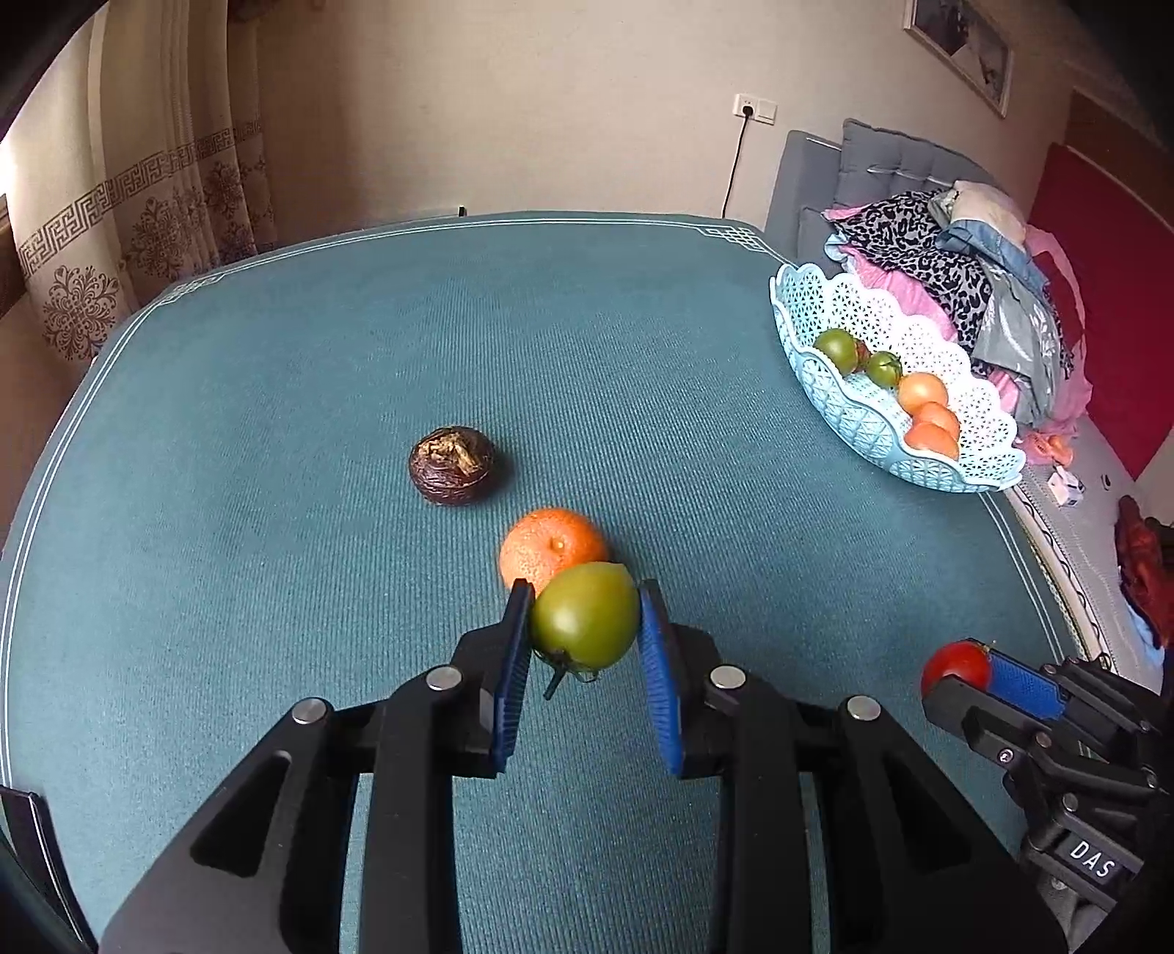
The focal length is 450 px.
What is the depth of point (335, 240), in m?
0.387
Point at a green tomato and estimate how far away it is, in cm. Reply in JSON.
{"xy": [585, 616], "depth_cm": 10.3}
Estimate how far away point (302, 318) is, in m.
0.280
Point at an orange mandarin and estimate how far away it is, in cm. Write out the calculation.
Position in the image: (547, 547)
Endpoints: (498, 572), (594, 524)
Size in pixels = sqrt((594 - 498)^2 + (572 - 524)^2) = 107 px
Actual size: about 3.9 cm
Depth = focal length * actual size / size in pixels = 450 * 3.9 / 107 = 16.4 cm
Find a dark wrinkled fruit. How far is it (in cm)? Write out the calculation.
Position in the image: (452, 465)
Endpoints: (452, 426), (452, 505)
Size in pixels = 505 - 426 = 79 px
Actual size: about 3.5 cm
Depth = focal length * actual size / size in pixels = 450 * 3.5 / 79 = 19.9 cm
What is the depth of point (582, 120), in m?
1.024
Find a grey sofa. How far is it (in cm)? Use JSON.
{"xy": [880, 168], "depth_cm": 104.3}
